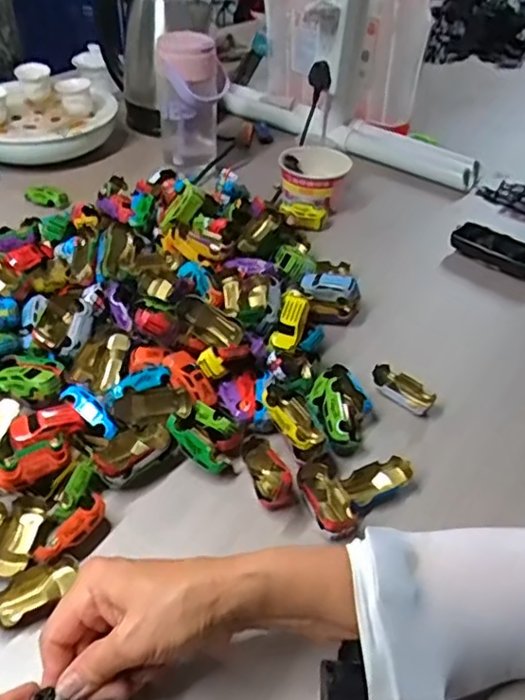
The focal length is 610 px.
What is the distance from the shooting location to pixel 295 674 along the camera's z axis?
1.241 ft

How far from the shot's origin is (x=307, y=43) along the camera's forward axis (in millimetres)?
971

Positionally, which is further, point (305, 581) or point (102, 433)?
point (102, 433)

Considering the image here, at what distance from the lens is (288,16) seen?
0.992 m

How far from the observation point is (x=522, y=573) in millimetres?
350

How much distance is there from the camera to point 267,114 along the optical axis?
103.4cm

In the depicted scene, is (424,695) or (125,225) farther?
(125,225)

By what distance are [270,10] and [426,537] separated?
95.0 cm

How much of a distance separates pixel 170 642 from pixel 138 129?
910 millimetres

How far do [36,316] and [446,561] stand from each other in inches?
17.42

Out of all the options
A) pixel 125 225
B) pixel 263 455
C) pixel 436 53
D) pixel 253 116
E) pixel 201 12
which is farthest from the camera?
pixel 436 53

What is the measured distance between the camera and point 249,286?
0.622 meters

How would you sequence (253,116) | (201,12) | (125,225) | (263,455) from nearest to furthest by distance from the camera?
(263,455)
(125,225)
(201,12)
(253,116)

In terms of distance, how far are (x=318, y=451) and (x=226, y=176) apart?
0.438 meters

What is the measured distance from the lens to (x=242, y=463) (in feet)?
1.669

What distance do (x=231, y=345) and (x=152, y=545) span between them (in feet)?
0.591

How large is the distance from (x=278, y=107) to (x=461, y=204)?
37.4 centimetres

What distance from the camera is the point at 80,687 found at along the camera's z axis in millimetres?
334

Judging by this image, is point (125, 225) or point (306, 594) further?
point (125, 225)

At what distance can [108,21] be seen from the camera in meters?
1.023

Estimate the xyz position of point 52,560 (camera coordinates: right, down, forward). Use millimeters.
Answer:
(-151, 152, 427)

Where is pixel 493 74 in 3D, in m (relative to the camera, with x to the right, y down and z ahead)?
(0.399, -0.475, 1.078)

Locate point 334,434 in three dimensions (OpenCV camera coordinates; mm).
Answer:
(62, 73, 520)
